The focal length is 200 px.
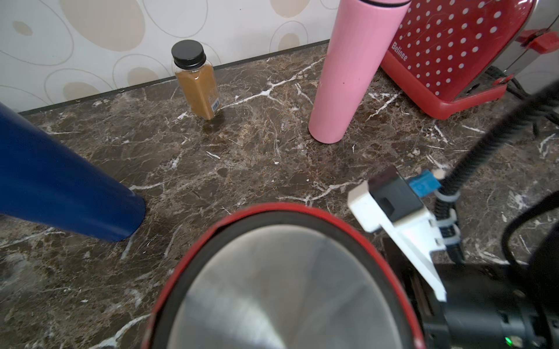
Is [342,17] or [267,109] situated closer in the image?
[342,17]

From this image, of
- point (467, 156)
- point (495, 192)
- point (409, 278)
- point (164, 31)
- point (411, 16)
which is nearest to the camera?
point (467, 156)

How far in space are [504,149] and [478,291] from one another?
0.358 meters

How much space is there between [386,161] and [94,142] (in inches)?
19.11

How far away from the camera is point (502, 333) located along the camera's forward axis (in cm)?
13.2

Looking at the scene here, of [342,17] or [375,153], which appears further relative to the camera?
[375,153]

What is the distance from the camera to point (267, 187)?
0.299 meters

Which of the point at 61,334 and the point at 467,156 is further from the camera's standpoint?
the point at 61,334

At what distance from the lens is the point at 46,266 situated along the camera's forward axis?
241 mm

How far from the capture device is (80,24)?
12.23 inches

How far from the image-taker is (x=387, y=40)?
7.91 inches

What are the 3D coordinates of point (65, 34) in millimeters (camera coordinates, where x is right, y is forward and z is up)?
(-340, 313, 210)

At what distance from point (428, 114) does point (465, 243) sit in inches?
8.34

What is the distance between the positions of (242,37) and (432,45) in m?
0.357

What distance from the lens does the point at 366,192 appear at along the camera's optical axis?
0.154 m

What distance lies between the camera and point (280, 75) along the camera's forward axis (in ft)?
1.346

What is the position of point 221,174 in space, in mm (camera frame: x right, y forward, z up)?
(-86, 306, -1)

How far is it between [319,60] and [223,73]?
0.214m

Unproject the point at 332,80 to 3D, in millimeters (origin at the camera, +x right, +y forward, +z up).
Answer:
(69, 246, 110)

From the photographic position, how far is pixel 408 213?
14.5cm

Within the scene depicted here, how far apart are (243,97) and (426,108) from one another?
1.117ft

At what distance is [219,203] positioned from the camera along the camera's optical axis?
0.937 ft

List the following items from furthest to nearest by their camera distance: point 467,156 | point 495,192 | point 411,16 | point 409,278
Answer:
point 411,16
point 495,192
point 409,278
point 467,156
